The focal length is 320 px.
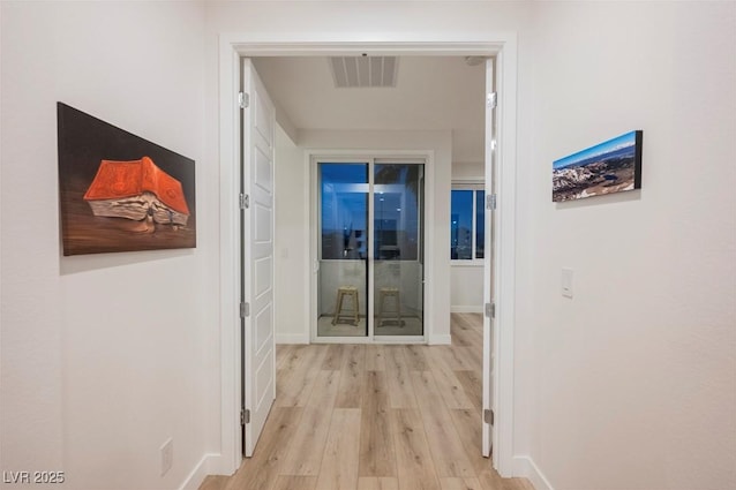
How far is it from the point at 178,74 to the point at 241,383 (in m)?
1.68

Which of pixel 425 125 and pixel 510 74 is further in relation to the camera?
pixel 425 125

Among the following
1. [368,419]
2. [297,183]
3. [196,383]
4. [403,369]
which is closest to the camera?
[196,383]

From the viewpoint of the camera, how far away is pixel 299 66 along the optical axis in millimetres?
2485

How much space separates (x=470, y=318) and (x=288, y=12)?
16.6ft

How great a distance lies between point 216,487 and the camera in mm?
1711

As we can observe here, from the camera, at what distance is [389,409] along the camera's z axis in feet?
8.33

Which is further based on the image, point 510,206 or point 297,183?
point 297,183

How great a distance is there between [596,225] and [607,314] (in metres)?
0.35

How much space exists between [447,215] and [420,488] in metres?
3.01

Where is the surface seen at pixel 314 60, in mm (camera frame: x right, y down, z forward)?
(-406, -1401, 2401)

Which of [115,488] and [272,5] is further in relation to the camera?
[272,5]

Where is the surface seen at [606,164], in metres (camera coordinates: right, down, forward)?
(0.91, -0.31, 1.20)

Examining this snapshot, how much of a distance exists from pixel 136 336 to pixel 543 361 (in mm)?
1907

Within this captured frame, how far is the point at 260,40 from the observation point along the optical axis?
1755 millimetres

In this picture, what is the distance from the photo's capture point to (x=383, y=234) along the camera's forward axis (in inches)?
167

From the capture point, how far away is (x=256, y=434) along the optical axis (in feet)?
6.77

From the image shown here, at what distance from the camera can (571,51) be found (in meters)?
1.45

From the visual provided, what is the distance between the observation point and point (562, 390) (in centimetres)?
151

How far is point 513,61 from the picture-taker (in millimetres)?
1741

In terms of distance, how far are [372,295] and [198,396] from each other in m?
2.67

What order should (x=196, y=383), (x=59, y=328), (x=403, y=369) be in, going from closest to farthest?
(x=59, y=328), (x=196, y=383), (x=403, y=369)

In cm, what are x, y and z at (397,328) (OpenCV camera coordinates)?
(40, 113, 428)
